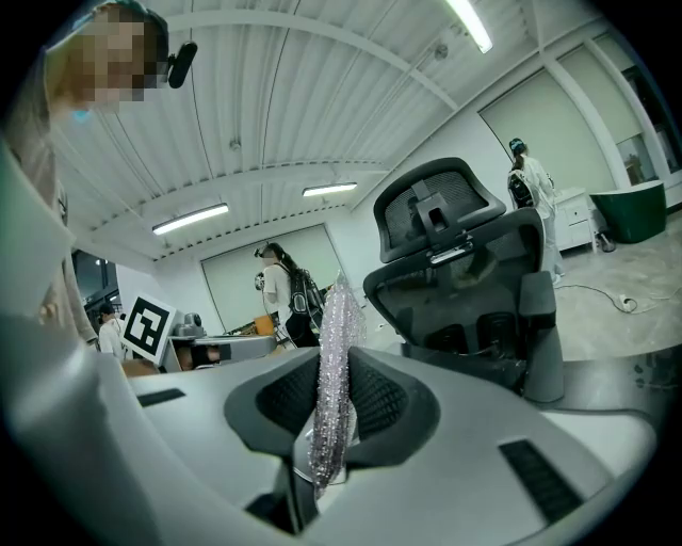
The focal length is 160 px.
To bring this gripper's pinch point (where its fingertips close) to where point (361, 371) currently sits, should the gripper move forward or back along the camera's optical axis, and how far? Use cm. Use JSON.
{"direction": "back", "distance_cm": 2.2}

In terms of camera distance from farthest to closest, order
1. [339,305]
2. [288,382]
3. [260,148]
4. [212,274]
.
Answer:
[212,274] → [260,148] → [339,305] → [288,382]

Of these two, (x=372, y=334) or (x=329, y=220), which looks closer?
(x=372, y=334)

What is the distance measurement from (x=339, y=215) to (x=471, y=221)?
4.912m

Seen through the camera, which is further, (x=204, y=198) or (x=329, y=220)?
(x=329, y=220)

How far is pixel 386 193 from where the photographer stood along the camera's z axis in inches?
15.33

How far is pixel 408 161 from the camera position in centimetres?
299.4

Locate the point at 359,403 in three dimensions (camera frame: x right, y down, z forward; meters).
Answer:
(0.013, 0.086, 0.084)

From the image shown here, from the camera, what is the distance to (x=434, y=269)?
35.2 centimetres

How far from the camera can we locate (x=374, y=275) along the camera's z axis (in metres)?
0.441

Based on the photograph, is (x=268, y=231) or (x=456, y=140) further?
(x=268, y=231)

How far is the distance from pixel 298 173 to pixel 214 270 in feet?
9.994

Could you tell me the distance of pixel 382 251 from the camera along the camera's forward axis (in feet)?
1.467

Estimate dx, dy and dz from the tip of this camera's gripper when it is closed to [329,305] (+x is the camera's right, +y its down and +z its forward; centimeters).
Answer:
(0.0, -2.8, 0.2)

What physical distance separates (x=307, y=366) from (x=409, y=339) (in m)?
0.518

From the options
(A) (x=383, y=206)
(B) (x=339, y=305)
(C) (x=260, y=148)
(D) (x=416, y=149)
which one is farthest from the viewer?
(D) (x=416, y=149)

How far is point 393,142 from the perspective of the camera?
2.602m

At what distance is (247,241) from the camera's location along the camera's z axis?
12.266 feet

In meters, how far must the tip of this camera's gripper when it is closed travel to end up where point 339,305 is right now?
0.029

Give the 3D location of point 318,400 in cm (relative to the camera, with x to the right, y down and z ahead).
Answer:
(-1.4, 8.4, 8.6)

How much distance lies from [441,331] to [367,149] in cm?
329.7

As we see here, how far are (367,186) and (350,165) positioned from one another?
128.5 cm

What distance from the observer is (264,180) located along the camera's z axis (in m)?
2.150

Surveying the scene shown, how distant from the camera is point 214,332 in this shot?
3079mm

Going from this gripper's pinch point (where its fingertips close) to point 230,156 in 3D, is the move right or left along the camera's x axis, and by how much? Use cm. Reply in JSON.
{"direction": "left", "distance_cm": 139.4}

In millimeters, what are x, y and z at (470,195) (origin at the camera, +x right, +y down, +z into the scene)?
(313, -175, 303)

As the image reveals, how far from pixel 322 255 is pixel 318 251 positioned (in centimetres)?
17.5
